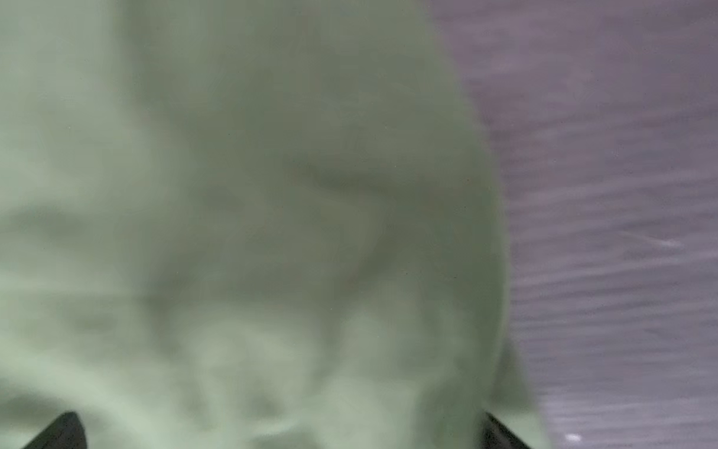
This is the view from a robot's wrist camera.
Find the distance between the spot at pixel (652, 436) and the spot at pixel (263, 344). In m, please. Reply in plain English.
I get 0.103 meters.
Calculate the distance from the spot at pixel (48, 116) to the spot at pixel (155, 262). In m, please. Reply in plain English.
Approximately 0.041 meters.
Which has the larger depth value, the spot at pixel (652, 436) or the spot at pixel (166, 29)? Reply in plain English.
That would be the spot at pixel (652, 436).
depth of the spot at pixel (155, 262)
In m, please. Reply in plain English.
That's 0.096 meters.
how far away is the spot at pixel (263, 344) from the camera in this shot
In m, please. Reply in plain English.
I'd say 0.107 meters.
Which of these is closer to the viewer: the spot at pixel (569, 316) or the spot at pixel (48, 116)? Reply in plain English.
It looks like the spot at pixel (48, 116) is nearer.
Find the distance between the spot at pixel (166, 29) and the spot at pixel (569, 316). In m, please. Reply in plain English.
They're about 0.114 meters apart.
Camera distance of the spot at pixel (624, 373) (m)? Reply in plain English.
Depth: 0.116 meters.
